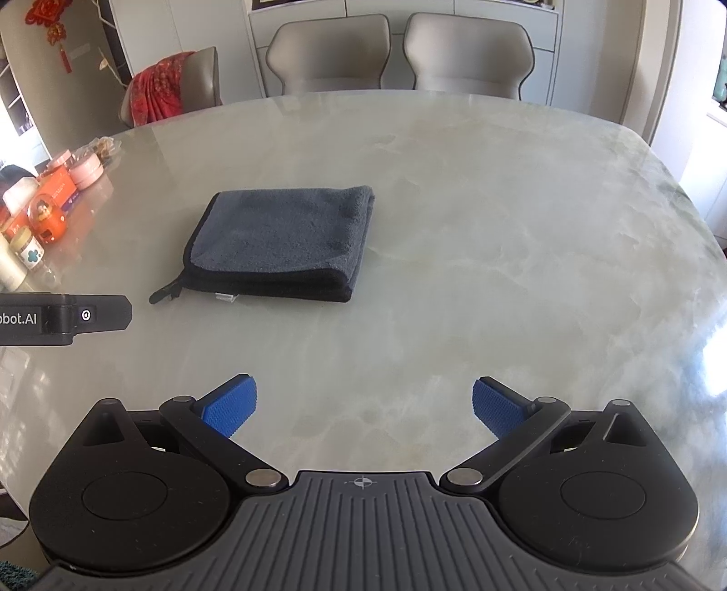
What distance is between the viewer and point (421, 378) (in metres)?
0.240

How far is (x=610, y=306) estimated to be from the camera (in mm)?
262

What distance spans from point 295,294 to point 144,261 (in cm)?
22.5

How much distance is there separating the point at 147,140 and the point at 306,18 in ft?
2.855

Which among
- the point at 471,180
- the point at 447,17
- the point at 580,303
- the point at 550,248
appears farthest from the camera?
the point at 447,17

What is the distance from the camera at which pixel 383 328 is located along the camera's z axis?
26.9 cm

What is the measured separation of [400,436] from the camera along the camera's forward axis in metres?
0.215

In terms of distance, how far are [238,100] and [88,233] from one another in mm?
1246

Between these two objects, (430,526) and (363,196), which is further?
(363,196)

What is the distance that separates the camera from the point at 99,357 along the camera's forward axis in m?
0.270

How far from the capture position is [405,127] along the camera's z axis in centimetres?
48.7

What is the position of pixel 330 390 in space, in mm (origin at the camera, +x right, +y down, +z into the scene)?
(-26, 63, 240)

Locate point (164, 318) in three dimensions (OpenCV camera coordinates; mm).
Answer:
(-199, 15, 293)

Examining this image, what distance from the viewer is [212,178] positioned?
44.7cm

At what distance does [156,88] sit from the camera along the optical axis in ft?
2.866

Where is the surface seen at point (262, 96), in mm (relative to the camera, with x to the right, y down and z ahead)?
(-477, -949, 1303)

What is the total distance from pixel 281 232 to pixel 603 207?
15.53 inches

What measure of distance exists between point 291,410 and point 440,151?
15.17 inches

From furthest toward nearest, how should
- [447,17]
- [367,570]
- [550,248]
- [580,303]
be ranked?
[447,17] → [550,248] → [580,303] → [367,570]

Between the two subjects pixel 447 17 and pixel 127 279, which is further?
pixel 447 17

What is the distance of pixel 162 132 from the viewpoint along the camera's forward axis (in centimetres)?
63.5

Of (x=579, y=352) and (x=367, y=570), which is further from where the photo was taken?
(x=579, y=352)

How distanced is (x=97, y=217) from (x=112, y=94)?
6.807 ft
